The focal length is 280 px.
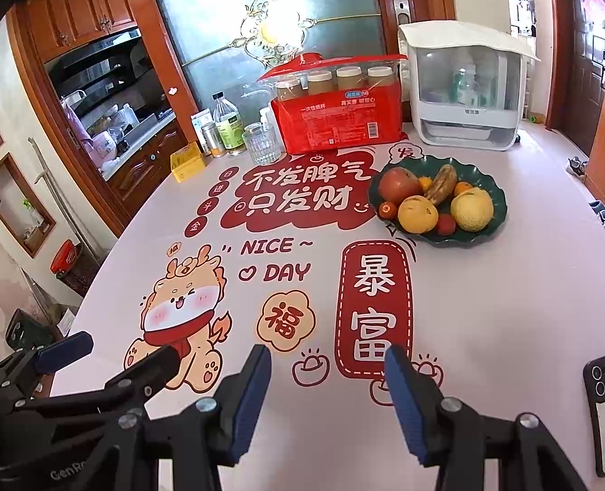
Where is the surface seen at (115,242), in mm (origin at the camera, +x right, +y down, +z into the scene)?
(-1111, -53, 1378)

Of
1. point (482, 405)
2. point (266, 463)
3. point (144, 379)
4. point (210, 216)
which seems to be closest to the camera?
point (144, 379)

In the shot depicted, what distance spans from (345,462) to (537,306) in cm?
31.0

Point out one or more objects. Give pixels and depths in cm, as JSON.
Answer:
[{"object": "fruit bowl", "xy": [499, 220], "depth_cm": 34.0}]

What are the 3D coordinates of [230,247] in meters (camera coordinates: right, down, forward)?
(-0.130, 0.002, 0.489)

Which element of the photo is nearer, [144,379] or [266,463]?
[144,379]

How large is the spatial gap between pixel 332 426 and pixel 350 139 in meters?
0.582

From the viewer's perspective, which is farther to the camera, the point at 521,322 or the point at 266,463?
the point at 521,322

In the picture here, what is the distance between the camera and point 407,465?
196 mm

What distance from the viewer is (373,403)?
0.831ft

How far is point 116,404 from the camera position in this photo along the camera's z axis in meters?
0.083

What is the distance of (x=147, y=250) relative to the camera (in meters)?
0.573

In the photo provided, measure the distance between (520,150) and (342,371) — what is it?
66.8cm

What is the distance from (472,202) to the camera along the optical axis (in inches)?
13.30

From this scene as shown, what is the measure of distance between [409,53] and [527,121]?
290.0 centimetres

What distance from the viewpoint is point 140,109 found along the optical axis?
1678 mm

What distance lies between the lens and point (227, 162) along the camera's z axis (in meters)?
0.761

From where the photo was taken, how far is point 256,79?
71.4 centimetres
